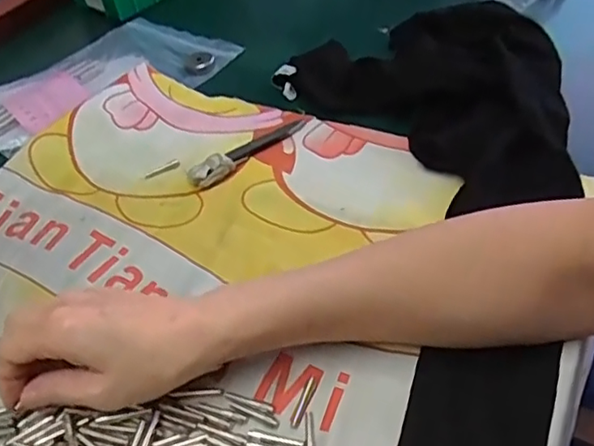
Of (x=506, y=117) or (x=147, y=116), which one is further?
(x=147, y=116)

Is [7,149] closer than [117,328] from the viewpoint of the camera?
No

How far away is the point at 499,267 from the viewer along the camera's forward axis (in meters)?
0.299

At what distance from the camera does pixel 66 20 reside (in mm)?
731

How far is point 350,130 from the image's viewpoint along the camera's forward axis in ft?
1.596

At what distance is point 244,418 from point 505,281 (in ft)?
0.498

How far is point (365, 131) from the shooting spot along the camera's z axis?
18.98 inches

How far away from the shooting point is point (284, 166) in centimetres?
46.5

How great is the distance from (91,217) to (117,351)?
17.9cm

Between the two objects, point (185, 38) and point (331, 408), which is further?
point (185, 38)

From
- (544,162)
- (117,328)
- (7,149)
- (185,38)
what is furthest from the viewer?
(185,38)

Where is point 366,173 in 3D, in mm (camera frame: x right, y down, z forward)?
(51, -36, 441)

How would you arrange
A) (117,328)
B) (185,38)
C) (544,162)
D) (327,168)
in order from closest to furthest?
(117,328) < (544,162) < (327,168) < (185,38)

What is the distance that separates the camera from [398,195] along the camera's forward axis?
1.371 ft

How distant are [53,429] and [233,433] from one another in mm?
94

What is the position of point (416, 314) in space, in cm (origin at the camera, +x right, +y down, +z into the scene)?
(6.1, 4.7, 31.0)

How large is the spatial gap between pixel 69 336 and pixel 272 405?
0.359 ft

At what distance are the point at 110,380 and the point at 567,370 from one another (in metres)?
0.240

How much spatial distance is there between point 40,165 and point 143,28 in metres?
0.232

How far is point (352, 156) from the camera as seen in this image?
459mm

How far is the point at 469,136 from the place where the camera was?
42.6 centimetres

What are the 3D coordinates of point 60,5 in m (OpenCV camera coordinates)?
(-0.275, -0.253, 0.711)

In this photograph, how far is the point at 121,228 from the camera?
0.437m
